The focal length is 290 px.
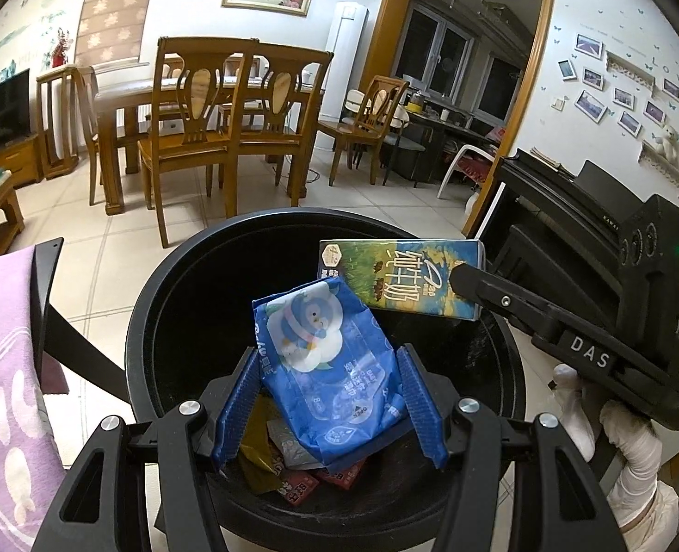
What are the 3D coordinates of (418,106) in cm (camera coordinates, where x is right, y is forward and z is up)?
(84.4, 255.9, 179.5)

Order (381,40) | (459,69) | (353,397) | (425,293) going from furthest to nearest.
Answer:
(459,69) → (381,40) → (425,293) → (353,397)

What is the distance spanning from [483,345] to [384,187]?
249.0 centimetres

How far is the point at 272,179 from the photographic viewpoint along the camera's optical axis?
2.142 metres

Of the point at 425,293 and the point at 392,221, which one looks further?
the point at 392,221

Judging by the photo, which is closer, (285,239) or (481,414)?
(481,414)

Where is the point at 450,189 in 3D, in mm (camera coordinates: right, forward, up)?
(1316, 3090, 1029)

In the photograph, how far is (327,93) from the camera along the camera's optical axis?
8.999 feet

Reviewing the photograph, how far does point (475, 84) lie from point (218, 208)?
4565mm

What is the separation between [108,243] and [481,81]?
532.0 cm

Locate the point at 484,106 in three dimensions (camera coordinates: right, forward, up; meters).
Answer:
(2.506, 3.815, 2.911)

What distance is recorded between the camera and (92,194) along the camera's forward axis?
1374mm

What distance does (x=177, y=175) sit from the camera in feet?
6.304

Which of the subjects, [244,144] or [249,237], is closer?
[249,237]

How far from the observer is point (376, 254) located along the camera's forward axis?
222 mm

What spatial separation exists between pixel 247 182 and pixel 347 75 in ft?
5.953

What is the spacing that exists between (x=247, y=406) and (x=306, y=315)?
0.054m

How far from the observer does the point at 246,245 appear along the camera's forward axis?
9.83 inches

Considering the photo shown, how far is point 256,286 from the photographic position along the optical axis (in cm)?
26.8

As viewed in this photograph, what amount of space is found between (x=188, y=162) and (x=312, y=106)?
75.1 centimetres

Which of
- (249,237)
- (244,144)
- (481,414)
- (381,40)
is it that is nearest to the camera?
(481,414)

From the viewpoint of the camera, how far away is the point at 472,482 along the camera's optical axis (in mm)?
47

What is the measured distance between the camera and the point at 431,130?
98.95 inches
